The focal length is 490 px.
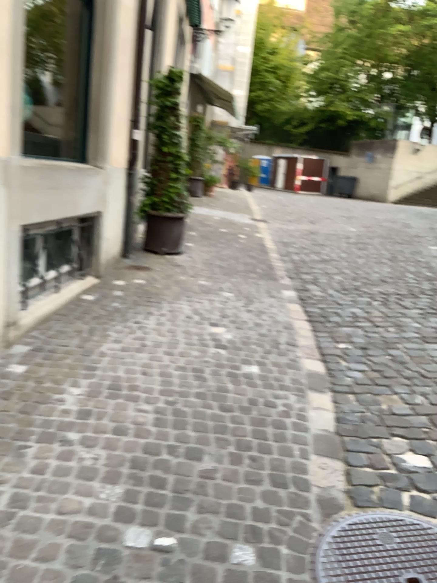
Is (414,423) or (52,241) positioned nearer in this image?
(414,423)

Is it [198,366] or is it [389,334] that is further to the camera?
[389,334]

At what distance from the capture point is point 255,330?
12.9ft

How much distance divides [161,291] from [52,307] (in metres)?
1.11

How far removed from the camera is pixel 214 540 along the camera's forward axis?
6.01 feet

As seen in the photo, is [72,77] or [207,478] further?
[72,77]

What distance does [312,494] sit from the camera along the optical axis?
215 centimetres

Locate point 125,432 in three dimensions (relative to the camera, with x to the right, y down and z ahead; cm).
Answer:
(-46, 70, 240)

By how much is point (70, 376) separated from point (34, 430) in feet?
1.81

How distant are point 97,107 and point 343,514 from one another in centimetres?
378

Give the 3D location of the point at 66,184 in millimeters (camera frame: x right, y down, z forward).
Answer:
(-1144, -785, 3645)

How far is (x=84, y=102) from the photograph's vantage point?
4.45 m

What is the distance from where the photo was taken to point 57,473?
2.07 m

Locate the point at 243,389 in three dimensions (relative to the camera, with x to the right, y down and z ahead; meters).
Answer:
(0.15, 0.60, 2.97)

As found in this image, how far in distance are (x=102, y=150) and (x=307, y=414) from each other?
9.97 feet

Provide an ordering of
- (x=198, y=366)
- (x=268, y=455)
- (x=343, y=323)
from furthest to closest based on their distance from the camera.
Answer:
(x=343, y=323)
(x=198, y=366)
(x=268, y=455)

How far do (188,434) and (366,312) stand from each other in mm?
2680

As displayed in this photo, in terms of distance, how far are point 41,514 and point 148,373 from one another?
1228 mm

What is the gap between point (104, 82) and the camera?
427cm

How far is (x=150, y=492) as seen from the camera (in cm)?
203

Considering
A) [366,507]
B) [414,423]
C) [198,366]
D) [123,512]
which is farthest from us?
[198,366]

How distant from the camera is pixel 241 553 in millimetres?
1787

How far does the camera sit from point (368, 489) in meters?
2.22
